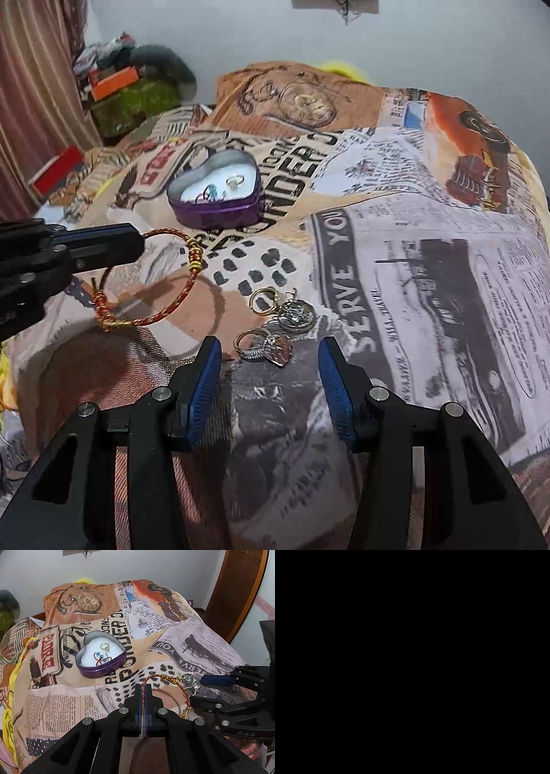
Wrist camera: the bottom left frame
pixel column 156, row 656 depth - 21.8 centimetres.
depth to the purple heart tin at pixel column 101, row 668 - 20.8 centimetres.
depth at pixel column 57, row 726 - 13.6 centimetres.
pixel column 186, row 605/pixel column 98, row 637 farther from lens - Pixel column 186, row 605.
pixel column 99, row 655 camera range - 22.6 centimetres.
